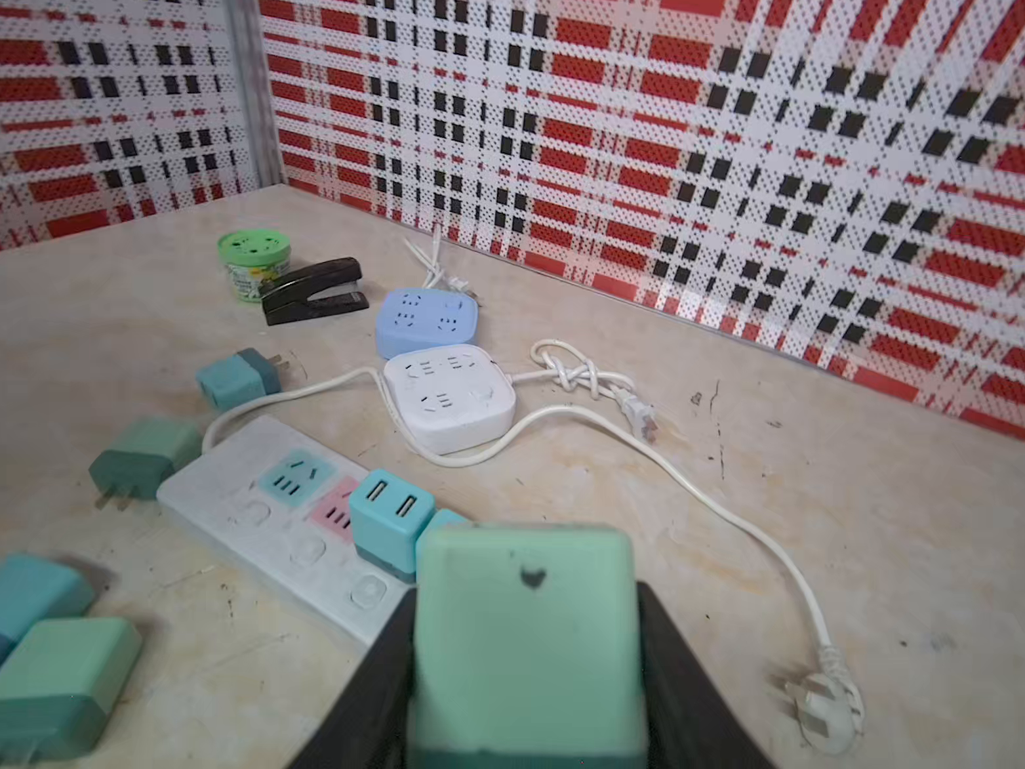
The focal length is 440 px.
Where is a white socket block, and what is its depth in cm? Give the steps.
Position in the image: (451, 390)
Edges: (399, 412), (506, 378)
Size in the image = √((506 - 399)² + (412 - 378)²) = 112 px
Physical size ≈ 9.5 cm
Distance = focal length × physical size / size in the image = 440 × 9.5 / 112 = 37.3 cm
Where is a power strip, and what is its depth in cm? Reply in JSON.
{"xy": [263, 494], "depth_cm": 26.5}
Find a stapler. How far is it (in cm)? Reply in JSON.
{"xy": [311, 291], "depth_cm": 45.2}
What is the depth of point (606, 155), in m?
0.585
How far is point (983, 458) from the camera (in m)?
0.445
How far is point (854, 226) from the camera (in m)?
0.508
